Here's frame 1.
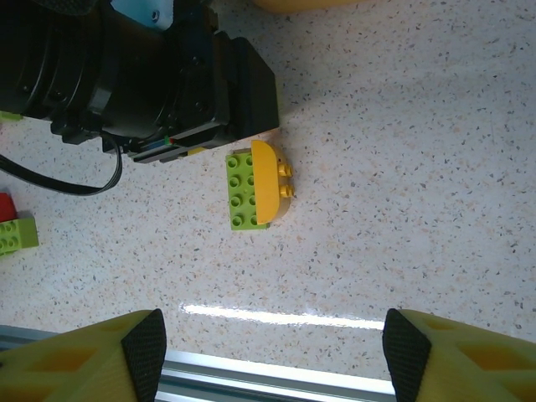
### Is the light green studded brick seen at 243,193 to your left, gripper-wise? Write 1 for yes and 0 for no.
1

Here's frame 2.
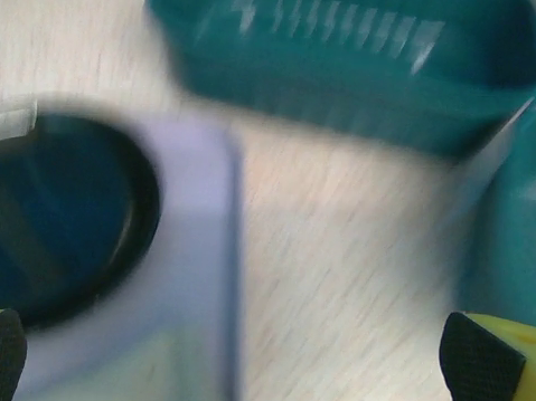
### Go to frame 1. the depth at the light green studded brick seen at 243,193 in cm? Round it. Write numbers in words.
twenty-seven centimetres

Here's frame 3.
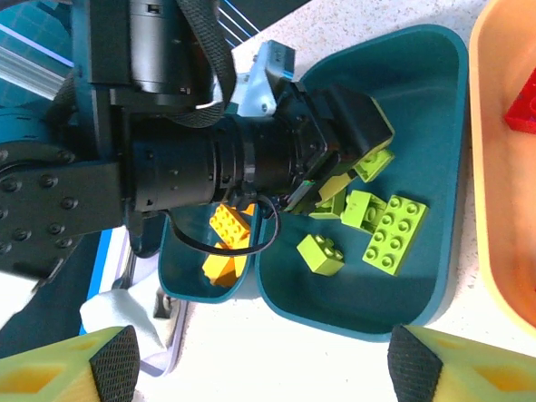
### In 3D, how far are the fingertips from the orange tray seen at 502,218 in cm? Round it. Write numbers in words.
twenty-one centimetres

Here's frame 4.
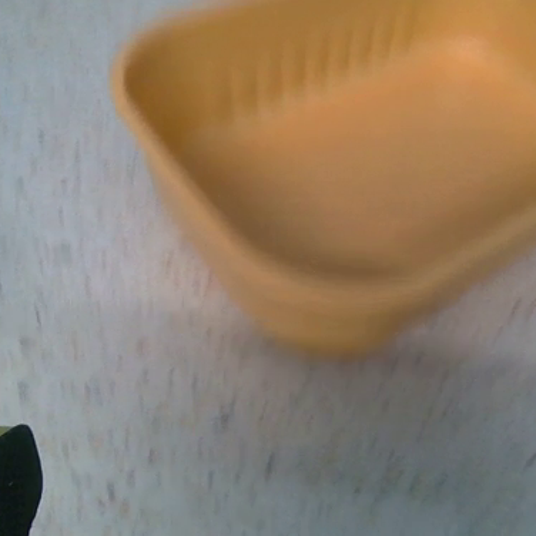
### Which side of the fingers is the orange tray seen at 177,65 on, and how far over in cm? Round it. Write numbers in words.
left: six centimetres

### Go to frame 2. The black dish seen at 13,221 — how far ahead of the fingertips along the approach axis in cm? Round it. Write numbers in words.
thirteen centimetres

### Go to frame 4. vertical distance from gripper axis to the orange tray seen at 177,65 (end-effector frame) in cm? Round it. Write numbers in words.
up: four centimetres

